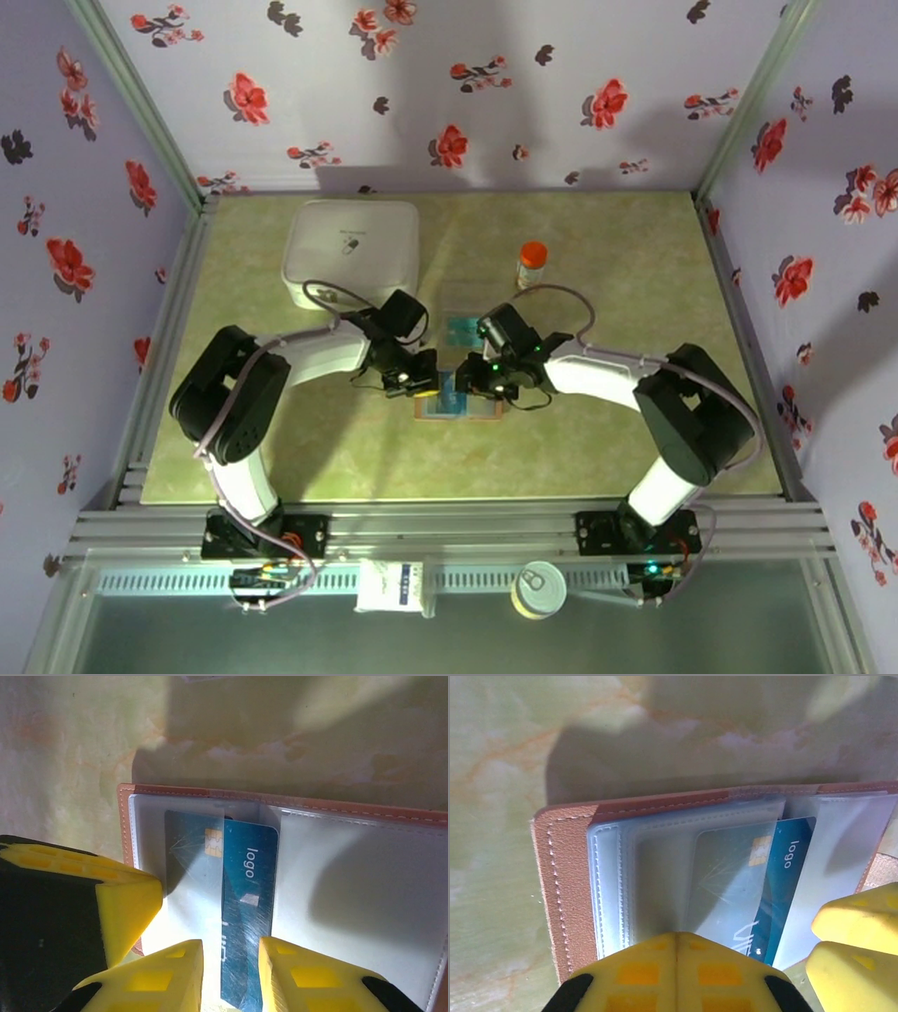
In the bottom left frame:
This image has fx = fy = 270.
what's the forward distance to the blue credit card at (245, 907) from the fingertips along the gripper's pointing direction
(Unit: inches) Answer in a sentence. The gripper's remaining advance to be level with the blue credit card at (245, 907) is 0.8 inches.
